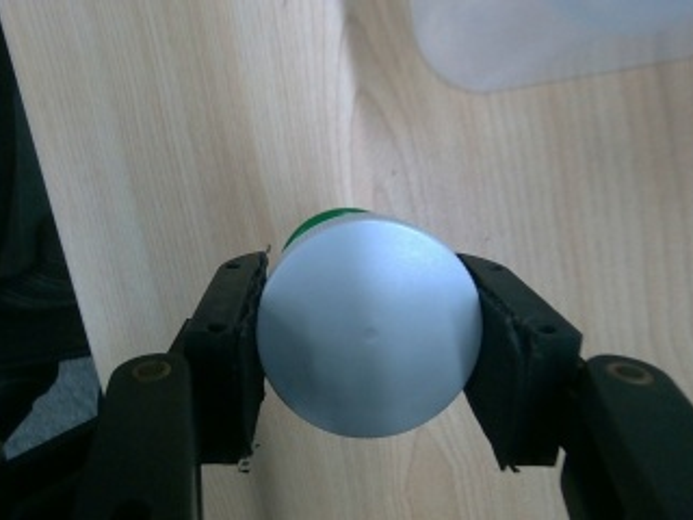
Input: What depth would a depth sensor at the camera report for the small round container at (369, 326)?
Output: Somewhere near 82 mm.
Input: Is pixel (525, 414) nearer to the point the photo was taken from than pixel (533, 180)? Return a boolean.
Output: true
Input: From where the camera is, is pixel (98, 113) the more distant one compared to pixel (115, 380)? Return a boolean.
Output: true
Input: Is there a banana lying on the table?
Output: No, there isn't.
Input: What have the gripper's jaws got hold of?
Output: The gripper is holding a round object with a smooth silvery-grey top and a bit of green showing behind it.
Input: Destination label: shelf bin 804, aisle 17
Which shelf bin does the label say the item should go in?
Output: The label says it should go in shelf bin 804.
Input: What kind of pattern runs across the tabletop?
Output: Light wood grain
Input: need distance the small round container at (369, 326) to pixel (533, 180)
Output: Close to 149 mm.
